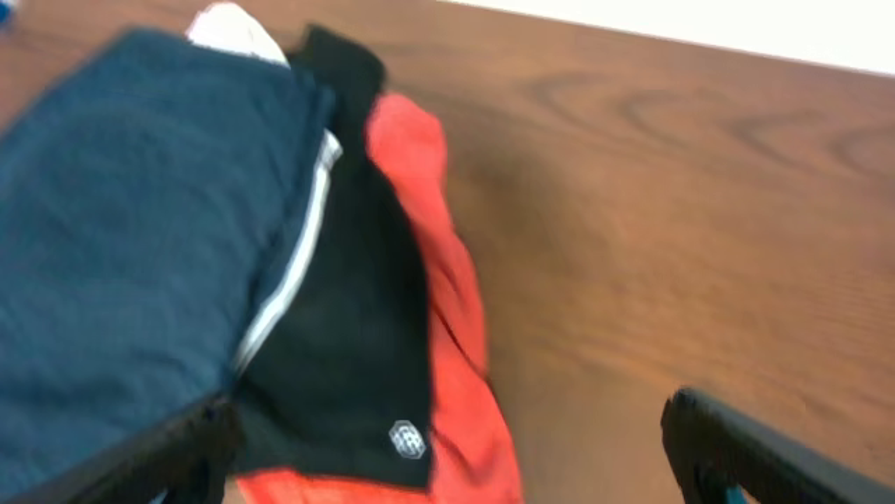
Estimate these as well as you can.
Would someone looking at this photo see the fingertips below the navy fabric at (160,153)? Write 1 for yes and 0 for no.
1.
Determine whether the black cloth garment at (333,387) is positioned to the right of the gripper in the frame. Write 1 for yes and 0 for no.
0
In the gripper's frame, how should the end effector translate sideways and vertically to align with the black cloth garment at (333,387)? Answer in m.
0.082 m left, 0.151 m down.
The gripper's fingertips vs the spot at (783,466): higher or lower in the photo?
Higher.
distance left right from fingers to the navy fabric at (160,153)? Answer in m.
0.228 m left.
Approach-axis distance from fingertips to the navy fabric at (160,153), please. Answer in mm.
280 mm.
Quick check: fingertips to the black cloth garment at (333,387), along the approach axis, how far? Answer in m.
0.172 m.
